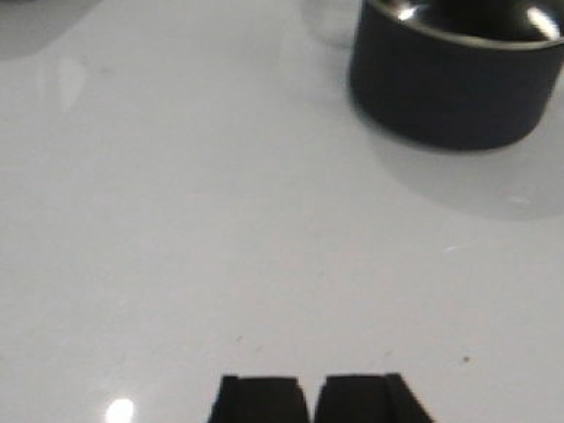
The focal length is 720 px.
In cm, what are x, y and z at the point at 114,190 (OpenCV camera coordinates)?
(-10.7, -1.3, 46.4)

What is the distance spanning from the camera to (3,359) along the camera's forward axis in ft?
1.167

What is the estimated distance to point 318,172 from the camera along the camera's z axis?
50.4 centimetres

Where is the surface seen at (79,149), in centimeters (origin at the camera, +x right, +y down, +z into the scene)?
(-13.7, -4.2, 49.2)

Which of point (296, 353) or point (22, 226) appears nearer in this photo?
point (296, 353)

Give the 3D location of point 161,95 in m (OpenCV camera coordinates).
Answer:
(-0.092, -0.088, 0.555)

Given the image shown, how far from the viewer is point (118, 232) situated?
434mm

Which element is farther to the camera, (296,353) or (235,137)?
(235,137)

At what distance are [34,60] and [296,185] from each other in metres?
0.240

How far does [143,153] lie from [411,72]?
0.653 ft

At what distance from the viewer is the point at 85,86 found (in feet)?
1.808

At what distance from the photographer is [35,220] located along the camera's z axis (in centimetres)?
43.3

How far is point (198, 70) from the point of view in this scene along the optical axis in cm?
59.1

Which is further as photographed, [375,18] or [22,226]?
[375,18]

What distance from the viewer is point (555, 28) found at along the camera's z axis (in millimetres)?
531

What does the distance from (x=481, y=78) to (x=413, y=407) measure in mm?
434

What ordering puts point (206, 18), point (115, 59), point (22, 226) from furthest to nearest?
point (206, 18) → point (115, 59) → point (22, 226)

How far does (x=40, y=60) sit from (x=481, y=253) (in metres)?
0.366

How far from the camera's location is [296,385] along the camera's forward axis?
111 mm

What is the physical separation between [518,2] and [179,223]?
0.304 metres

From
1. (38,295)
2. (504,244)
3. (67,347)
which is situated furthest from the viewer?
(504,244)

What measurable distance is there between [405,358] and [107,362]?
157 mm

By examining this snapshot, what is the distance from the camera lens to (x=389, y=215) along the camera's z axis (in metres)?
0.478
